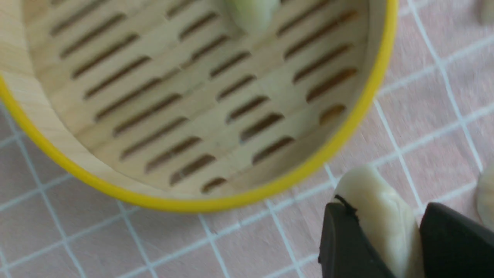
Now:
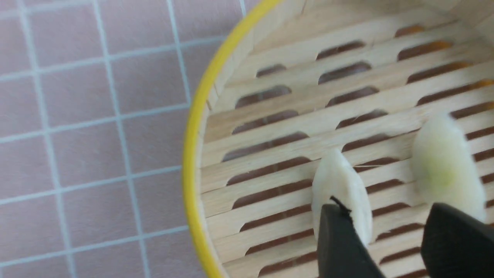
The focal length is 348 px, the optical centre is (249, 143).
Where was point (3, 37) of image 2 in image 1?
out of view
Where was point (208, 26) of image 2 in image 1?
out of view
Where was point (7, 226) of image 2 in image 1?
out of view
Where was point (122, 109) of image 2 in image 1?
out of view
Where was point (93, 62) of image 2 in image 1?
out of view
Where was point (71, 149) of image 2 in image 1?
out of view
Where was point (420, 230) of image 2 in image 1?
on the gripper
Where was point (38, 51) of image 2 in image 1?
out of view
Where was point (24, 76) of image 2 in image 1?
out of view
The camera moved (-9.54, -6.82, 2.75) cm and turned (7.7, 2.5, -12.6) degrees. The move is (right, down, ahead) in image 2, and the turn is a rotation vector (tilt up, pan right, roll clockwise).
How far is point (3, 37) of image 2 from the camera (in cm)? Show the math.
Match in image 1: out of view, so can't triangulate
Depth by eye ≈ 22.1 cm
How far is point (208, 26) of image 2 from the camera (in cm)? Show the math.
Match in image 1: out of view, so can't triangulate
Depth by eye ≈ 22.7 cm
